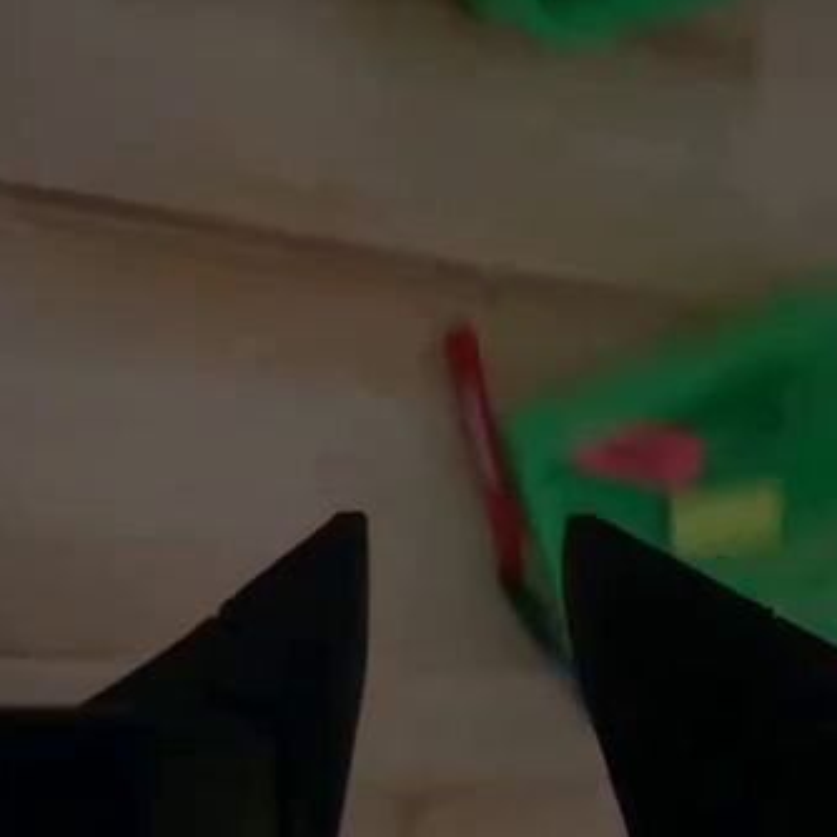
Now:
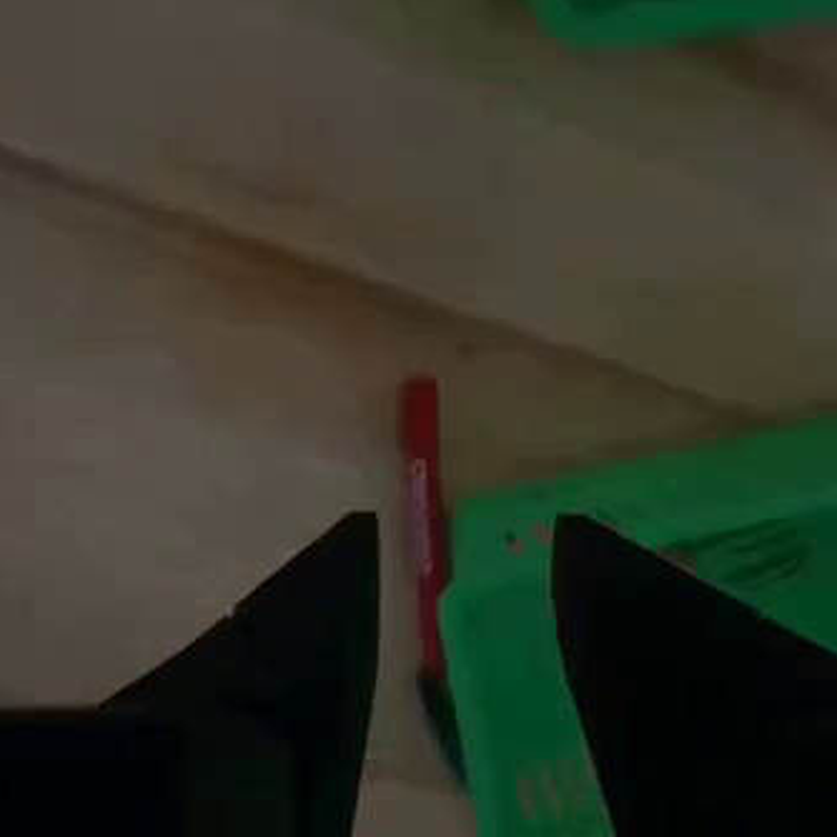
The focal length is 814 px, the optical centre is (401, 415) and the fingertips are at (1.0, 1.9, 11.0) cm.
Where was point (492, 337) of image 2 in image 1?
[510, 281]
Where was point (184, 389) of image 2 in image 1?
[278, 370]
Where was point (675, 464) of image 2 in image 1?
[667, 354]
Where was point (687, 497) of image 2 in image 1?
[683, 369]
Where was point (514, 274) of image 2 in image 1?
[517, 227]
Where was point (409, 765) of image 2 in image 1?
[503, 652]
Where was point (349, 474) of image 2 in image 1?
[416, 415]
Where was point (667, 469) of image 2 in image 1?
[662, 358]
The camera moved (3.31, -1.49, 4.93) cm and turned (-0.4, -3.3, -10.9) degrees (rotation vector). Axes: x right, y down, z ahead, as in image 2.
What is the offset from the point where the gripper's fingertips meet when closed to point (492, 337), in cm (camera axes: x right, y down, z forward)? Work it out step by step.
Match in image 1: (510, 281)
Lens distortion: small
Corrected for the turn = (510, 281) rotated by (0.4, 3.3, 10.9) degrees = (582, 302)
Disparity in x = 582 - 492 = 90 px
Pixels from centre = 582 - 401 = 181 px
Depth = (focal length × move right - pixels from centre × move ahead) / disparity = (814 × 3.31 - 181 × 4.93) / 90 = (2694.34 - 892.33) / 90 = 1802.01 / 90 = 20.0 cm
Right of the camera = (x - centre x) × depth / focal length = (492 - 401) × 20.0 / 814 = 2.2 cm
Down from the camera = (y - centre y) × depth / focal length = (337 - 415) × 20.0 / 814 = -1.9 cm
Offset = (right, down, depth) - fingertips = (2.2, -1.9, 20.0) - (1.0, 1.9, 11.0) = (1.2, -3.8, 9.0) cm
Between the fingers? no
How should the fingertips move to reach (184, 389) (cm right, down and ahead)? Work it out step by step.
Match in image 1: (278, 370)
Lens distortion: small
Corrected for the turn = (278, 370) rotated by (0.4, 3.3, 10.9) degrees = (336, 347)
Disparity in x = 336 - 184 = 152 px
Pixels from centre = 336 - 401 = -65 px
Depth = (focal length × move right - pixels from centre × move ahead) / disparity = (814 × 3.31 - (-65) × 4.93) / 152 = (2694.34 - (-320.45)) / 152 = 3014.79 / 152 = 19.8 cm
Right of the camera = (x - centre x) × depth / focal length = (184 - 401) × 19.8 / 814 = -5.3 cm
Down from the camera = (y - centre y) × depth / focal length = (389 - 415) × 19.8 / 814 = -0.6 cm
Offset = (right, down, depth) - fingertips = (-5.3, -0.6, 19.8) - (1.0, 1.9, 11.0) = (-6.3, -2.5, 8.8) cm
Between the fingers? no
